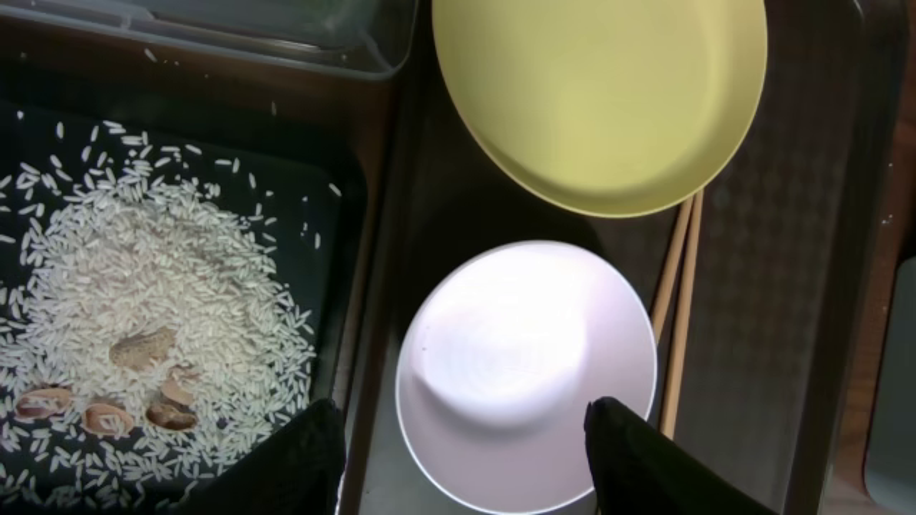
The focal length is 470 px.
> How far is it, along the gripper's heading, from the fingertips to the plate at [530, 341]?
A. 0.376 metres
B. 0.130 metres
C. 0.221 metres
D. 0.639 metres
B
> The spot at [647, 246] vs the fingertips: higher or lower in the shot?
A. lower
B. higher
B
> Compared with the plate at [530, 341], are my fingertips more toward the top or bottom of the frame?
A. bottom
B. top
A
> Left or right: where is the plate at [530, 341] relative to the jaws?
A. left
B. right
B
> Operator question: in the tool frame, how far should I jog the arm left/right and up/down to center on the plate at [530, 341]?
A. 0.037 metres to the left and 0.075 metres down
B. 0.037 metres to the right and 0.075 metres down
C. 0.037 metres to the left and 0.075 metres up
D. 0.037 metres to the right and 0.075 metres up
B
